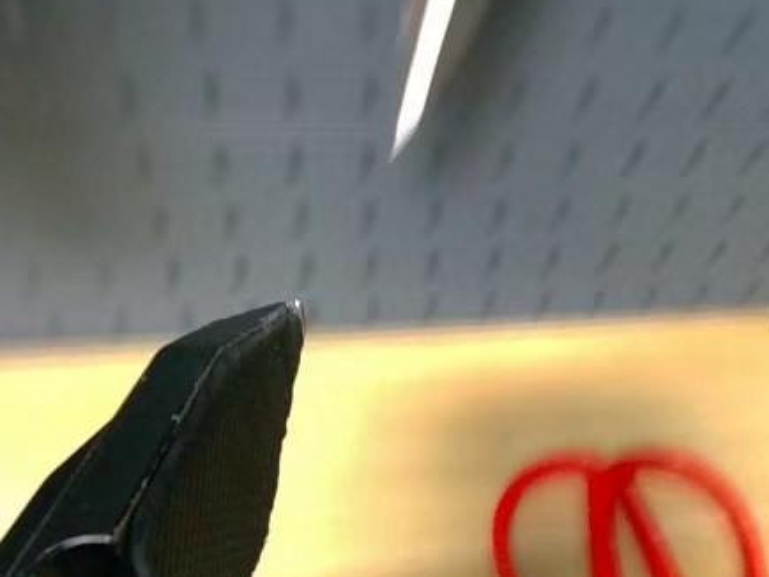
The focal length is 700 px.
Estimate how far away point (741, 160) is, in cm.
29.1
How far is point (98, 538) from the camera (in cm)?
5.6
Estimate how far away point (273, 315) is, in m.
0.093
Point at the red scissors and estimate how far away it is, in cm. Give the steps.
Position in the image: (612, 491)
Edges: (497, 569), (764, 569)
Size in the image = 764 - 497 = 267 px
Actual size ~ 9.4 cm
Depth = focal length * actual size / size in the image = 700 * 9.4 / 267 = 24.6 cm
